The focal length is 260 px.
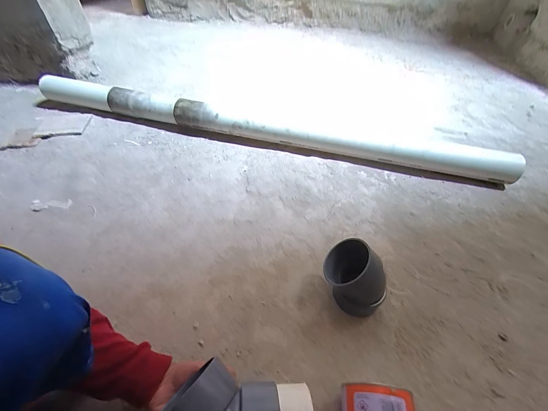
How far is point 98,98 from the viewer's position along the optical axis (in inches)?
38.91

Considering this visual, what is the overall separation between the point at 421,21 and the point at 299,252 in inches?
84.89

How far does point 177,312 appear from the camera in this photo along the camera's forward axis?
508 mm

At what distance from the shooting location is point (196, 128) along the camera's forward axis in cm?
92.6

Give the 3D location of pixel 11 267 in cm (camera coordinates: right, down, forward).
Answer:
(-17.4, 4.1, 17.2)

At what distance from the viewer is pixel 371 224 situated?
2.197 feet

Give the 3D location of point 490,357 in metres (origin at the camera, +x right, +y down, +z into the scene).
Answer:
(0.393, 0.276, 0.473)

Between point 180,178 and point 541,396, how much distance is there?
2.969 feet

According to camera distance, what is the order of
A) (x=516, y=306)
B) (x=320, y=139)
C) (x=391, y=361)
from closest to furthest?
(x=391, y=361) → (x=516, y=306) → (x=320, y=139)

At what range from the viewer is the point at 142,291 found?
1.770 feet

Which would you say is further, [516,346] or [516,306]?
[516,306]

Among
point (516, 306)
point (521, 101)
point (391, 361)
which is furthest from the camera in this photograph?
point (521, 101)

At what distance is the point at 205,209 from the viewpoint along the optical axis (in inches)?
27.46

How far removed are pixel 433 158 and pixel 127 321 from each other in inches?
34.56

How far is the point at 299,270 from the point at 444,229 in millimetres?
396

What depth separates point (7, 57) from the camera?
115.8 centimetres

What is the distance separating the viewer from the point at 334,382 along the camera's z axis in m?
0.437

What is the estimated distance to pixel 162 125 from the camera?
97.0 cm

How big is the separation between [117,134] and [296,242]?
76.8cm

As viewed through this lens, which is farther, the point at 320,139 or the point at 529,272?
the point at 320,139

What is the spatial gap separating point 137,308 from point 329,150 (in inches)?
26.24

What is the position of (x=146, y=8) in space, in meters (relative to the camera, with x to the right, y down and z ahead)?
(-1.066, -1.657, 2.182)

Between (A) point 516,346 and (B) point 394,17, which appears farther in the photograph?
(B) point 394,17
